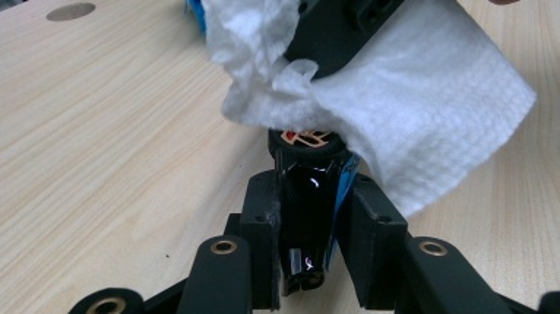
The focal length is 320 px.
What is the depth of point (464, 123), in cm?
9.7
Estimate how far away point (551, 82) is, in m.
0.21
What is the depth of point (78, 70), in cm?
25.1
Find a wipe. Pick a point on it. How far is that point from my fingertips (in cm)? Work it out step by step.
Where the fingertips would meet: at (307, 196), depth ≈ 11.4 cm
Wipe: at (427, 101), depth ≈ 9.7 cm
Ahead = object depth - fingertip depth = 9.7 - 11.4 = -1.7 cm
Right of the fingertips ≈ 3.5 cm
Down from the fingertips ≈ -3.0 cm
Total distance = sqrt(ahead^2 + right^2 + down^2) = sqrt((-1.7)^2 + 3.5^2 + (-3.0)^2) = 4.9 cm
